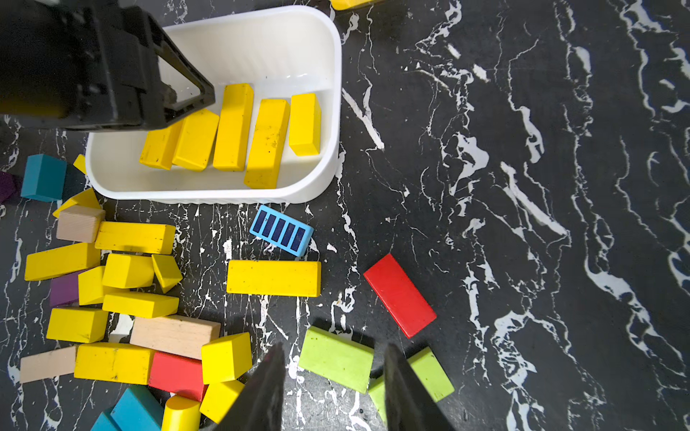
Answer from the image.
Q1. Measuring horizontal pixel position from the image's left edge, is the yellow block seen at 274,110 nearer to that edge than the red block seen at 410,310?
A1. yes

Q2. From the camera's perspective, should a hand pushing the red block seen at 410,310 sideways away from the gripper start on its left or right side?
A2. left

